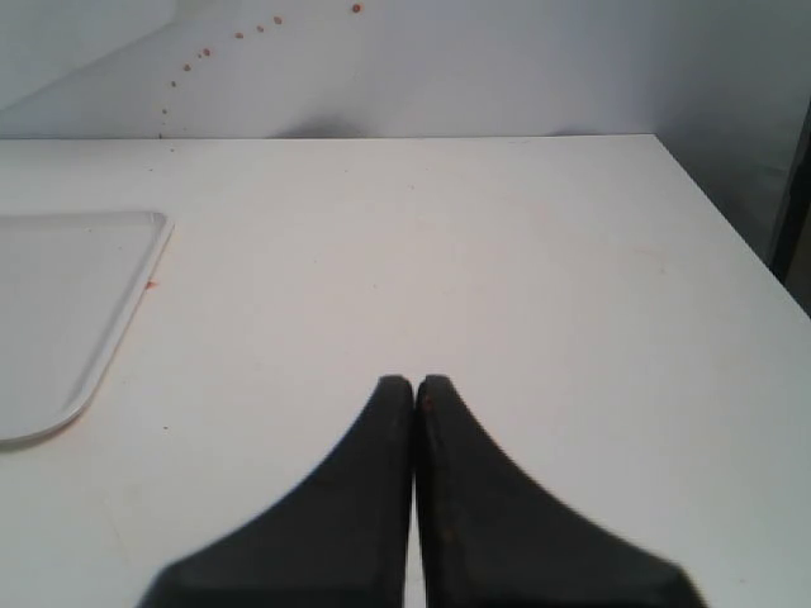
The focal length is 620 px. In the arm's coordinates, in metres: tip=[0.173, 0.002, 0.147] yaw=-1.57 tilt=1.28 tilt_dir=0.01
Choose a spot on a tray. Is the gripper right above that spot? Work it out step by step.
Tray: pixel (75, 305)
Spot straight below the gripper: below the picture
Error right in the picture ≈ -0.247 m
Error up in the picture ≈ 0.290 m
Picture right, in the arm's axes = (cos(yaw), sin(yaw)) = (cos(-1.57), sin(-1.57)) = (0.001, -1.000)
Picture up, in the arm's axes = (-sin(yaw), cos(yaw)) = (1.000, 0.001)
Move = error right × picture right + error up × picture up = -0.247 × (0.001, -1.000) + 0.290 × (1.000, 0.001) = (0.290, 0.247) m
Goal = tip + move = (0.173, 0.002) + (0.290, 0.247) = (0.463, 0.249) m
Length of the move = √(0.290² + 0.247²) = 0.381 m
Lined up (within 0.02 m)? 0.381 ≥ 0.02, so no
